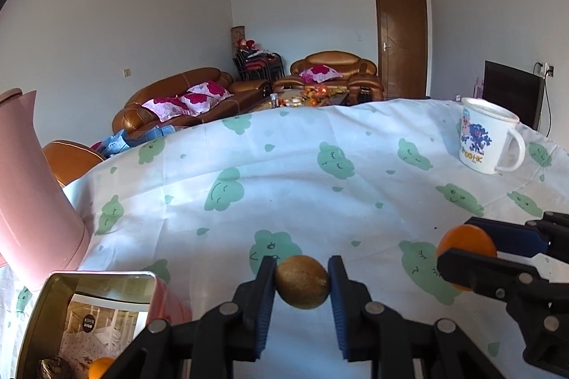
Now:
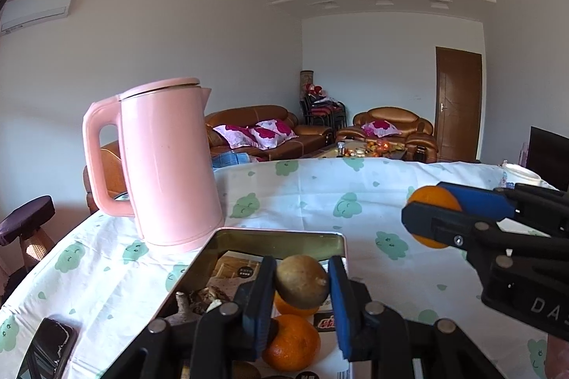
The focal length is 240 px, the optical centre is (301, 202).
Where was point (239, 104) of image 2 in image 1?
[167, 73]
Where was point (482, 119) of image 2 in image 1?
[429, 56]
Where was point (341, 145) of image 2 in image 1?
[274, 96]
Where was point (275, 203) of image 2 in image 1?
[138, 204]
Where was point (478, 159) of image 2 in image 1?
[427, 95]
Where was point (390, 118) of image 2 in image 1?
[330, 62]
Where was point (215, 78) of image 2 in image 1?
[139, 53]
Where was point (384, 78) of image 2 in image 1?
[320, 23]
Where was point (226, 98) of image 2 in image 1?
[153, 70]
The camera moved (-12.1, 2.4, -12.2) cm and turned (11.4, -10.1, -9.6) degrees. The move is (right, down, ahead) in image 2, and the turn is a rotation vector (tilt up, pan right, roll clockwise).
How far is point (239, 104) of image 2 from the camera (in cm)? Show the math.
Match in image 1: (167, 73)
Lens distortion: too large to triangulate
Estimated depth ≈ 312.9 cm
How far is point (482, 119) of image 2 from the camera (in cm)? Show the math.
Match in image 1: (429, 56)
Lens distortion: too large to triangulate
Estimated depth ≈ 318.2 cm
